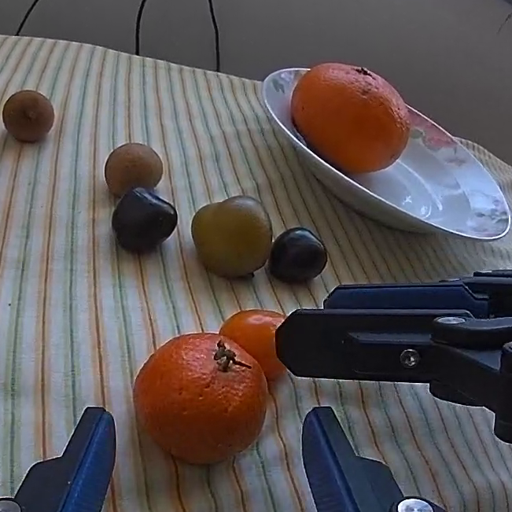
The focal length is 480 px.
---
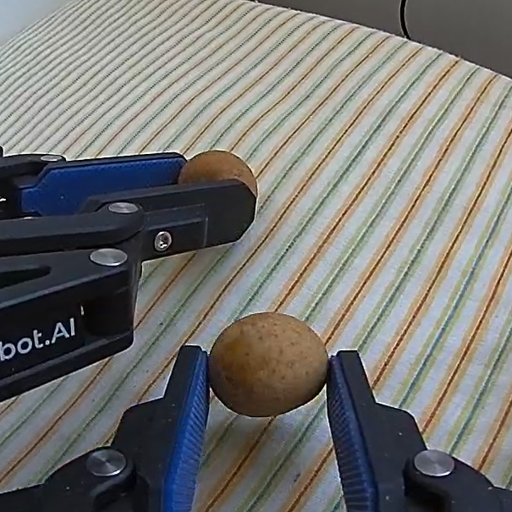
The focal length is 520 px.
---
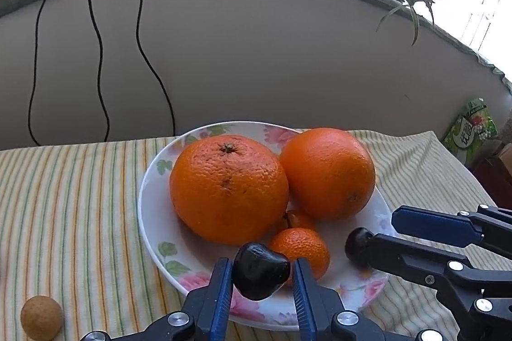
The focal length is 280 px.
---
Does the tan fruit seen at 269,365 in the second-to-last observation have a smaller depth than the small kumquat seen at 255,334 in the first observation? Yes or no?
Yes
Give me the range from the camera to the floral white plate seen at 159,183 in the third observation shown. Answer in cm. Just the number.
17.4
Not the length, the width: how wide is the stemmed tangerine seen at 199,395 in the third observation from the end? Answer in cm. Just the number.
3.7
